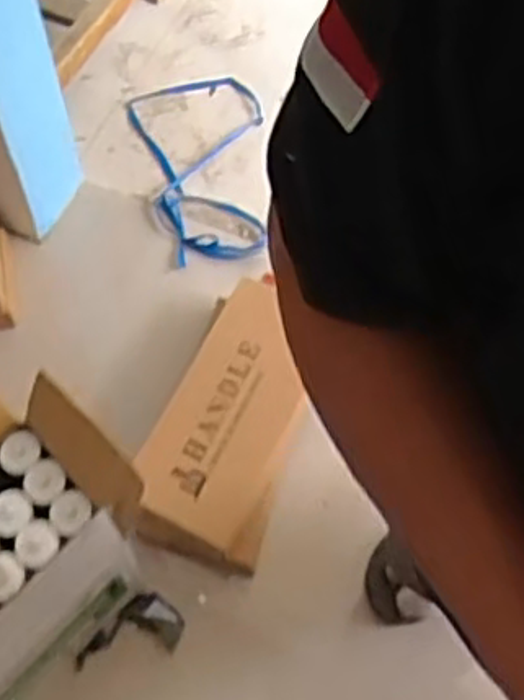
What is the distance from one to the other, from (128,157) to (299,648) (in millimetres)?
843

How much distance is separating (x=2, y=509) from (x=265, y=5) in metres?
1.192

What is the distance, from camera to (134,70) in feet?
5.823

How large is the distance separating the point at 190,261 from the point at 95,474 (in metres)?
0.554

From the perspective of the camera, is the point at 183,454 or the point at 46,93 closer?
the point at 183,454

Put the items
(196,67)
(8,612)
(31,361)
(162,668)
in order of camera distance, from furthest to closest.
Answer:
(196,67) > (31,361) > (162,668) > (8,612)

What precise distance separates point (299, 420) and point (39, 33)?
0.817 metres

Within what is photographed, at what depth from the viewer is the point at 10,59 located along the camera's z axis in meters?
1.558

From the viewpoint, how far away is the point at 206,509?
4.276 feet

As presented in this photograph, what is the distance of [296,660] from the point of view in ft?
4.456

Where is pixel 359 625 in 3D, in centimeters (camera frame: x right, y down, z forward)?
(12.7, 36.0, 136.9)

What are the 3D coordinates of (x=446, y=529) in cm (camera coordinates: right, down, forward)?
(7.3, 7.0, 40.6)

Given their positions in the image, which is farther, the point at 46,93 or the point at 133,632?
the point at 46,93

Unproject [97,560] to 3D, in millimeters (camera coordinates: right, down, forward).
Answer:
(-186, 229, 1104)

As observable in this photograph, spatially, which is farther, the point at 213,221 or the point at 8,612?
the point at 213,221

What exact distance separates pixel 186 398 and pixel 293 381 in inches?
6.00

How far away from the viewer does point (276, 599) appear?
1.359 m

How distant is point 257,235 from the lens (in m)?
1.583

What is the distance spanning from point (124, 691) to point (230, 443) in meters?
0.336

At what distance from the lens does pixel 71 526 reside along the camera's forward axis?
114.0 cm

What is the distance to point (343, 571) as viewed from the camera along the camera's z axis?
1.389 m

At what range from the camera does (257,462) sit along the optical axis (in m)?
1.349

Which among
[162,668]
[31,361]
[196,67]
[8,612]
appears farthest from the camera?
[196,67]
